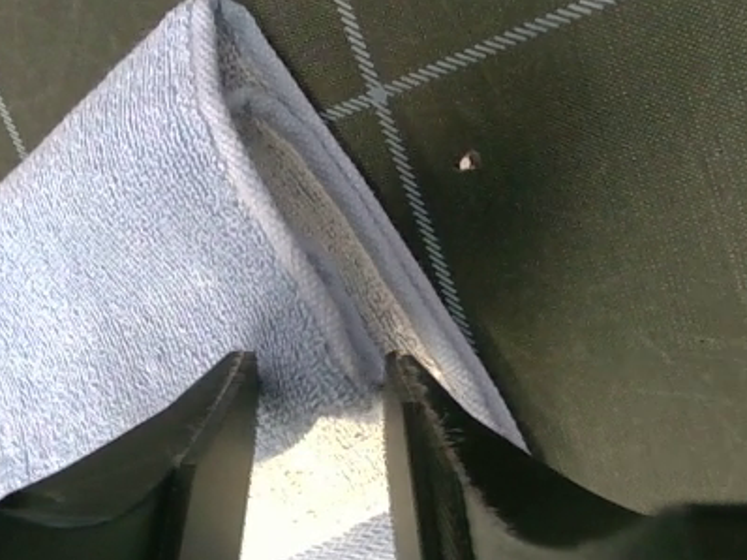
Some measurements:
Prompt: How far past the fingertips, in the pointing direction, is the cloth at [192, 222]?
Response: 3.0 cm

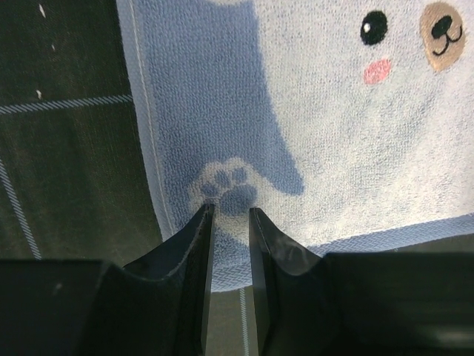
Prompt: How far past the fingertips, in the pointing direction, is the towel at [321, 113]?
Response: 3.4 cm

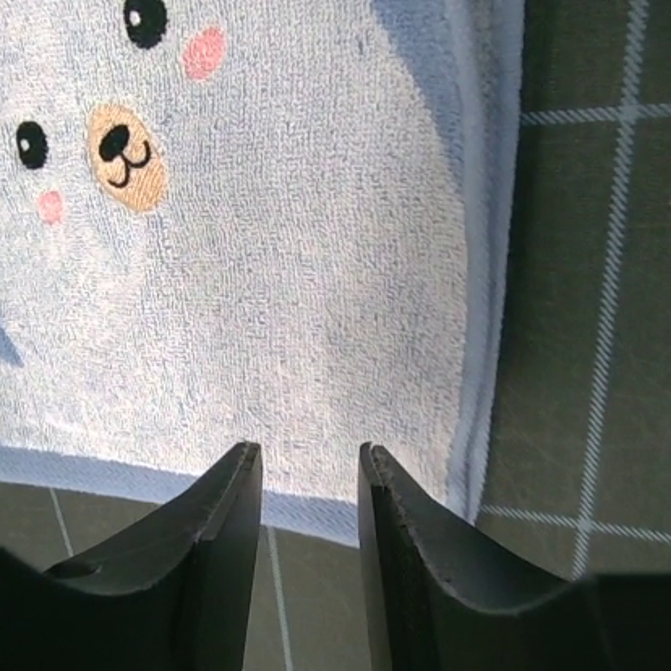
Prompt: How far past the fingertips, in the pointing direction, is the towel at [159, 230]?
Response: 7.3 cm

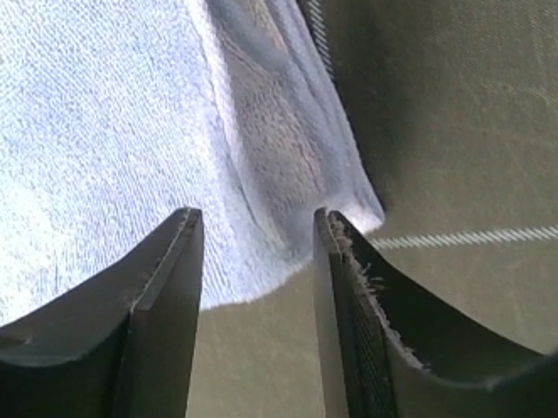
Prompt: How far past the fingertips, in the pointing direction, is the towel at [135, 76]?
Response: 4.2 cm

